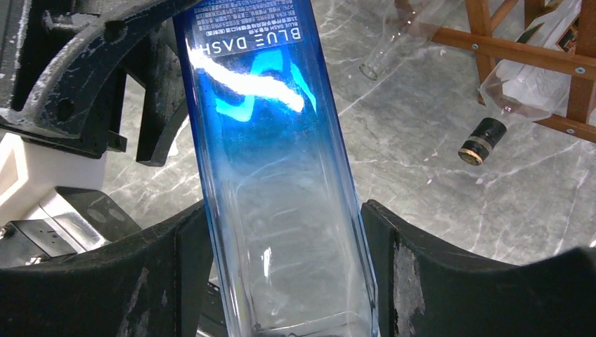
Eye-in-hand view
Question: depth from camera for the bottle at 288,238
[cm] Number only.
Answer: 12.1

